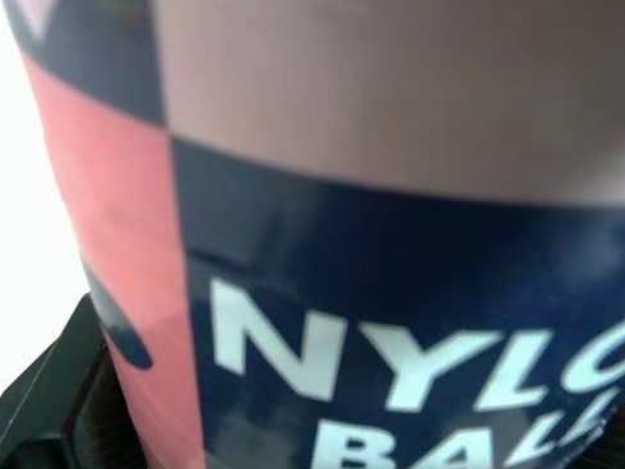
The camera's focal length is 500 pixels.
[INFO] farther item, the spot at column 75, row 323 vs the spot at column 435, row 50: The spot at column 75, row 323.
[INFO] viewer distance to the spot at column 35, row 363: 0.065 m.
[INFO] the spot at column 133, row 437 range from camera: 0.068 m.
